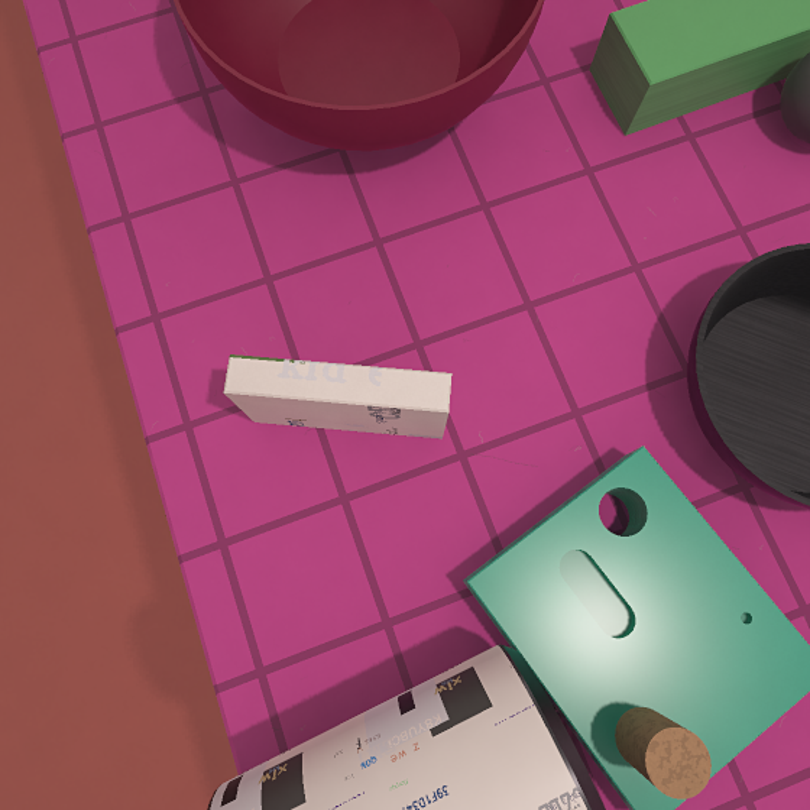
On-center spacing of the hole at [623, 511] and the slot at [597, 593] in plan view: 3.1cm
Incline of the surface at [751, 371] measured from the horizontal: 0 deg
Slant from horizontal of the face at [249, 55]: 46 deg
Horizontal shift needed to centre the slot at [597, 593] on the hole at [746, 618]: 5.4cm
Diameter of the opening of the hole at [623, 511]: 1.8cm
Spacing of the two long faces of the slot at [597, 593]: 1.3cm
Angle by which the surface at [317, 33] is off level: 0 deg
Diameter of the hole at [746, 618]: 0.4cm
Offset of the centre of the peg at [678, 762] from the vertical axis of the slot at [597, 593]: 5.0cm
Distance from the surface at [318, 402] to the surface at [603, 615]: 12.9cm
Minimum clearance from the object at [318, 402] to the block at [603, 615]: 5.0cm
